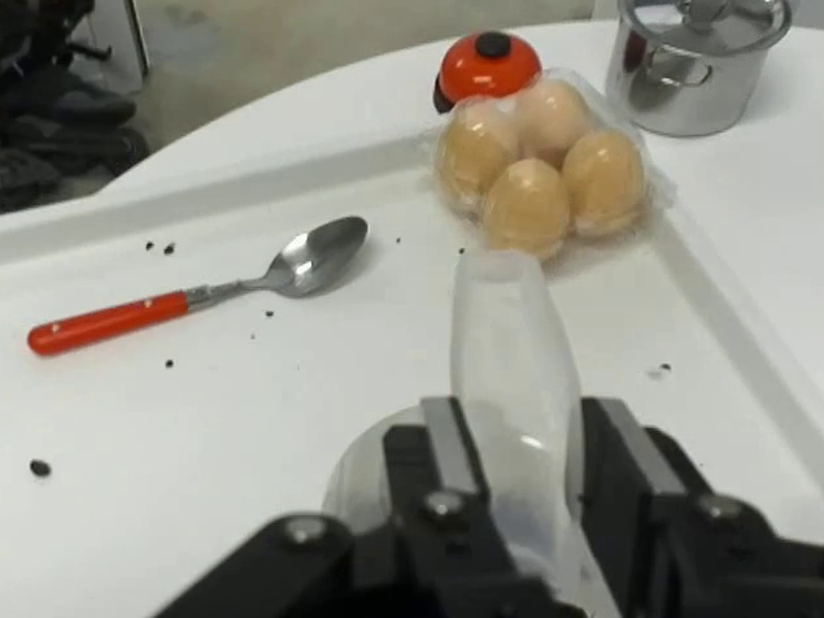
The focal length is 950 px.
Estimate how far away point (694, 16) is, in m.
0.564
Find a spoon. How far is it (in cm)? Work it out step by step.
Pixel: (109, 322)
Endpoints: (45, 356), (364, 242)
Size in the image = √((364 - 45)² + (356 - 242)²) = 339 px
Physical size ≈ 18.0 cm
Distance = focal length · physical size / size in the image = 950 · 18.0 / 339 = 50.4 cm
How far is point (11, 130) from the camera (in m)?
1.601
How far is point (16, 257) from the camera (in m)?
0.534
